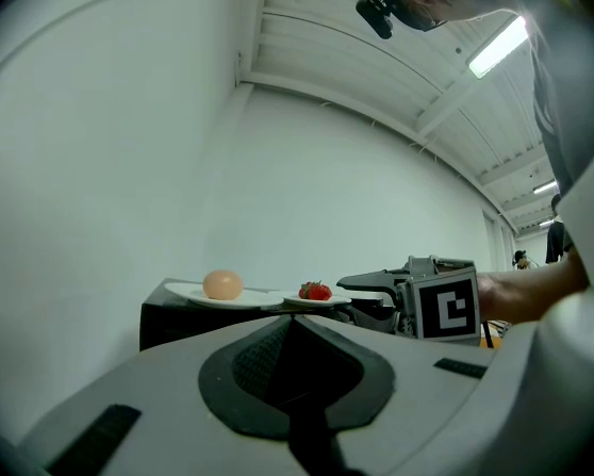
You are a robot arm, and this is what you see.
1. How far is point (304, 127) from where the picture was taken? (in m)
1.219 metres.
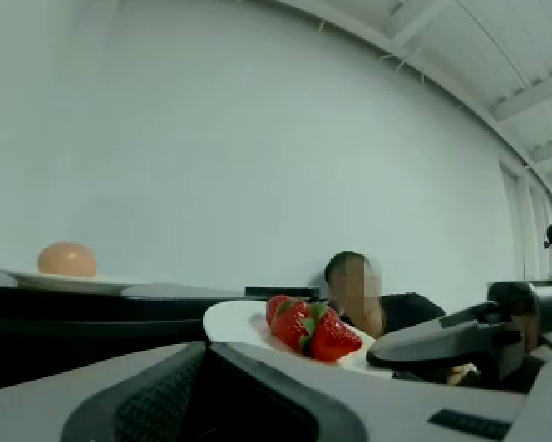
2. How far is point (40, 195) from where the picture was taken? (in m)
0.632 metres.
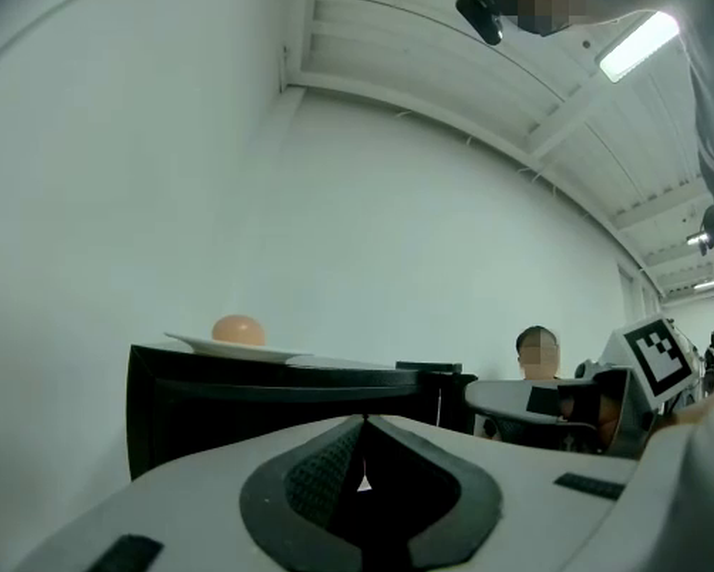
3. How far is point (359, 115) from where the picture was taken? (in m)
1.326 metres.
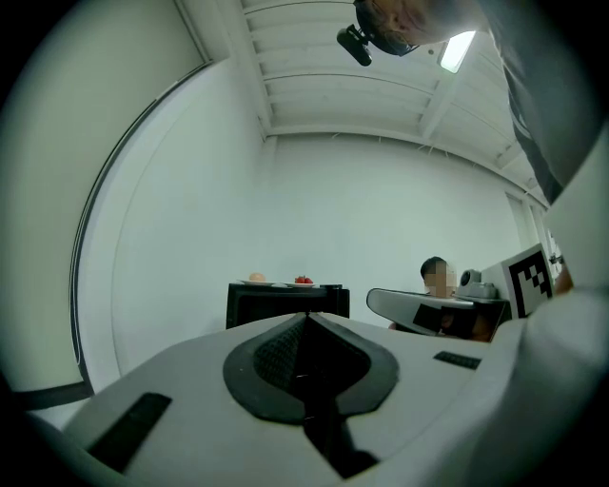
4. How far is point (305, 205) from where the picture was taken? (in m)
1.345 metres.
